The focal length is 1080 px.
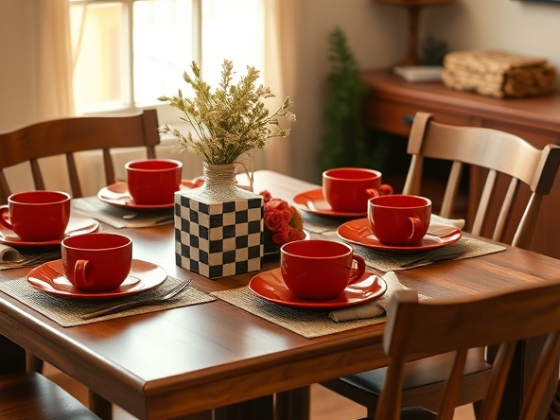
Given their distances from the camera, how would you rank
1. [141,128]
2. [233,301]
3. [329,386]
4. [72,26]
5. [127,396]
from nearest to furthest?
1. [127,396]
2. [233,301]
3. [329,386]
4. [141,128]
5. [72,26]

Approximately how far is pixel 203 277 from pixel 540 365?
2.10 feet

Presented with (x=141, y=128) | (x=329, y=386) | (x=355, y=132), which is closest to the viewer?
(x=329, y=386)

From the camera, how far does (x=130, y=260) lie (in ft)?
5.93

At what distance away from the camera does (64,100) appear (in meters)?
3.32

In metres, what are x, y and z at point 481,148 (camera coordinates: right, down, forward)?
(0.47, -0.14, 2.54)

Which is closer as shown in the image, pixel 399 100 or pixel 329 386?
pixel 329 386

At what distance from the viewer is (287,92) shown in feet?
12.7

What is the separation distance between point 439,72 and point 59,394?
233 centimetres

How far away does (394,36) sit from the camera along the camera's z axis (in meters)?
4.27

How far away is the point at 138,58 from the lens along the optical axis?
12.0 ft

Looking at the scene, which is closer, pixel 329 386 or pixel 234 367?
pixel 234 367

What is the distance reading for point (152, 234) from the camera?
2.23 m

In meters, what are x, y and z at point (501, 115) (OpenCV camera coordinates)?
(0.72, -0.31, 3.55)

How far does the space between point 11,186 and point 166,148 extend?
539 millimetres

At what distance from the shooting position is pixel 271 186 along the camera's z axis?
8.56ft

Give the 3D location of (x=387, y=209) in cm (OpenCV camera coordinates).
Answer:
(20, 0, 205)

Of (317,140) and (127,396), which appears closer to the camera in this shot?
(127,396)

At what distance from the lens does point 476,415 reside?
2376 mm

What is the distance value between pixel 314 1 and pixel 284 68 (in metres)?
0.33

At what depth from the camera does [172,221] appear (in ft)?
7.55

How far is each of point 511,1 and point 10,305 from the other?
2782mm

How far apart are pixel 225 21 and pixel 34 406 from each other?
2036 millimetres
